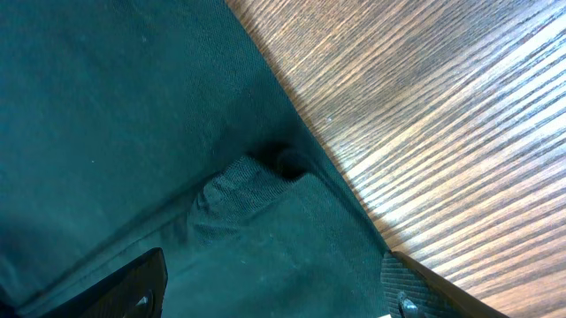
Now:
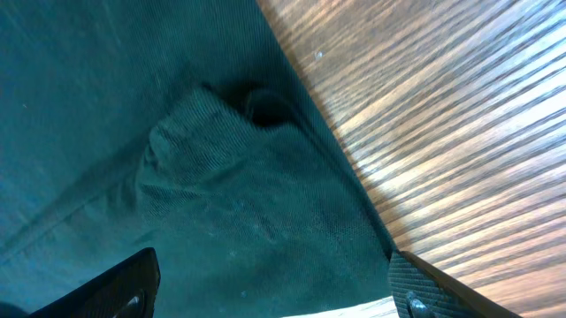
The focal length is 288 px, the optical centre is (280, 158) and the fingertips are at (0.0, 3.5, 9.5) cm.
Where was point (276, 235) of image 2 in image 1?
[299, 261]
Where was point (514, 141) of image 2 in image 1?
[485, 179]
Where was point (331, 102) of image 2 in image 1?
[340, 154]
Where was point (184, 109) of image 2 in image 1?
[234, 170]
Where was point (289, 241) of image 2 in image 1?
[310, 266]
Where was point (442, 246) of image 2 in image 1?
[440, 265]
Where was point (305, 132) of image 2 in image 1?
[321, 177]
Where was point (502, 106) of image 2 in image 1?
[472, 153]
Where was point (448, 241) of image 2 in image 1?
[445, 261]
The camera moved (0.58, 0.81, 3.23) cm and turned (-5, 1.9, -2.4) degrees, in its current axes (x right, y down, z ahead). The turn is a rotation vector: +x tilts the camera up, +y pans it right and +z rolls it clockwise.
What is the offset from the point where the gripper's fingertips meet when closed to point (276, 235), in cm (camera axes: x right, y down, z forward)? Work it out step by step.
Same point in image 1: (299, 261)
Lens distortion: small
Without the rotation = (299, 261) rotated by (5, -1.9, 2.4) degrees = (285, 234)
Parallax in x = 285 - 276 = 9 px, too small to triangulate
Depth ≈ 14.4 cm
Right of the camera = (x - centre x) * depth / focal length = (276 - 280) * 14.4 / 288 = -0.2 cm
Down from the camera = (y - centre y) * depth / focal length = (235 - 158) * 14.4 / 288 = 3.8 cm
From the fingertips = (right, down, depth) - fingertips = (-0.2, 3.8, 14.4) - (0.0, 3.5, 9.5) = (-0.2, 0.3, 4.9) cm
Would closing now pinch that exact spot? no
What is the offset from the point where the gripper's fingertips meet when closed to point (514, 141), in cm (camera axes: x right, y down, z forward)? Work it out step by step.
Same point in image 1: (485, 179)
Lens distortion: small
Without the rotation = (485, 179) rotated by (5, -1.9, 2.4) degrees = (470, 162)
Parallax in x = 470 - 514 = -44 px
Pixels from centre = 470 - 280 = 190 px
Depth = (focal length * move right - pixels from centre * move ahead) / parallax = (288 * 0.58 - 190 * 3.23) / (-44) = (167.04 - 613.7) / (-44) = -446.66 / (-44) = 10.2 cm
Right of the camera = (x - centre x) * depth / focal length = (514 - 280) * 10.2 / 288 = 8.3 cm
Down from the camera = (y - centre y) * depth / focal length = (141 - 158) * 10.2 / 288 = -0.6 cm
From the fingertips = (right, down, depth) - fingertips = (8.3, -0.6, 10.2) - (0.0, 3.5, 9.5) = (8.3, -4.1, 0.7) cm
Would closing now pinch that exact spot? no
